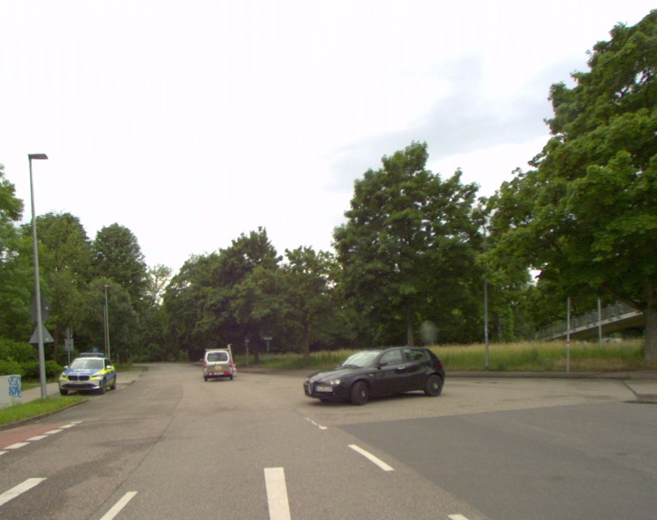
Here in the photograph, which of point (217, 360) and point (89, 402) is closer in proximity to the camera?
point (89, 402)

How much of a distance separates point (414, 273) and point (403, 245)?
6.20ft

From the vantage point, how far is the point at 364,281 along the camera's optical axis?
2384 cm

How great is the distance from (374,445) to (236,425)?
3431 mm

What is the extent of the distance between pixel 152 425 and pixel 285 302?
926 inches

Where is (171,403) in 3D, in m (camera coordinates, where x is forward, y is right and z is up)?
(13.46, -5.18, -4.60)

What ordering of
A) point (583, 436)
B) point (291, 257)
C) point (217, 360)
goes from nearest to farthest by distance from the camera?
point (583, 436), point (217, 360), point (291, 257)

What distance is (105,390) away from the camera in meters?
17.6

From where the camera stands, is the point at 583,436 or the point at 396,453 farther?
the point at 583,436

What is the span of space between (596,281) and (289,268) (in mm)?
23482

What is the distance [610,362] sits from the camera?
2197 cm

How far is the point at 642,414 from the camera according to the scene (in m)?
9.62

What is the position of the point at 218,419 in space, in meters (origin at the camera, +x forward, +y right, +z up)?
(10.03, -2.68, -3.79)

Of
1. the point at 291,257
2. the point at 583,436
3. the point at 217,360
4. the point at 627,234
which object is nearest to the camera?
the point at 583,436

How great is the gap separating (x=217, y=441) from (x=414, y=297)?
57.7ft

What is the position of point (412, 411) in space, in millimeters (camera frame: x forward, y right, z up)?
(10482, 1921, -3573)

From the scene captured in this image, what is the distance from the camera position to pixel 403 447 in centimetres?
688

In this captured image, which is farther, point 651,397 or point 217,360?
point 217,360

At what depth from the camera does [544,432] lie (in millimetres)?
7876

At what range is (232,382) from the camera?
22.5m

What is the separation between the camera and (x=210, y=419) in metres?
10.0

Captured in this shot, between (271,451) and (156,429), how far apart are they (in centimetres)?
353

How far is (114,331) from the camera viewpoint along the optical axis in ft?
157
